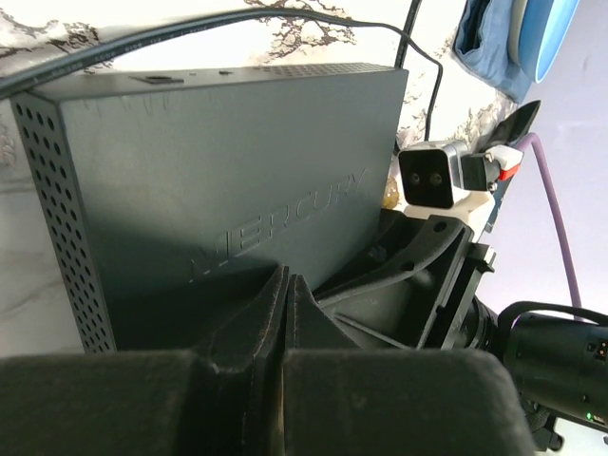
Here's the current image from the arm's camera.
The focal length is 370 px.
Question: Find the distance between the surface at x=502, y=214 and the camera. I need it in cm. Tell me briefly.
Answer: 69.6 cm or so.

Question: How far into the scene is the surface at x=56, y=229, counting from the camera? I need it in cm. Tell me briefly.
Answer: Roughly 9.0 cm.

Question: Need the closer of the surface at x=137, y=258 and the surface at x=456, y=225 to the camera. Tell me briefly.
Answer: The surface at x=137, y=258 is nearer the lens.

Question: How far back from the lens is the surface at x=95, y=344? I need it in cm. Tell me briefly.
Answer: That's 10.6 cm.

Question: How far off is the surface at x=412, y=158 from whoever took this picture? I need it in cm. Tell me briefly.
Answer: 25.0 cm or so.

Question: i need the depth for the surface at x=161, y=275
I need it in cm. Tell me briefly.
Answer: That's 10.0 cm.

